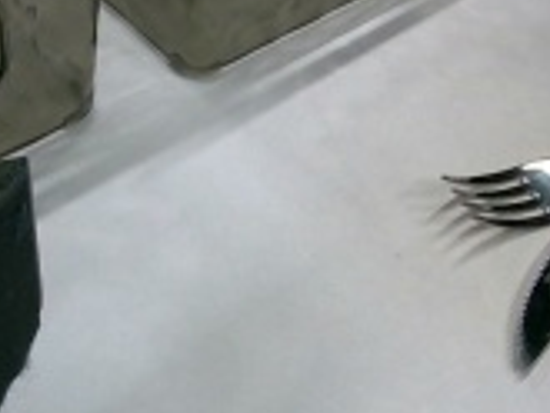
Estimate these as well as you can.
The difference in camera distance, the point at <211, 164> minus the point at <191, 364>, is 42 mm.
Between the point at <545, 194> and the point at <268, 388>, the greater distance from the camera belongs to the point at <545, 194>.
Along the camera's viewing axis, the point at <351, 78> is 267 mm out.
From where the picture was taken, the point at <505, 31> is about 307 mm away.
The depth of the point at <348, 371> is 194 mm.
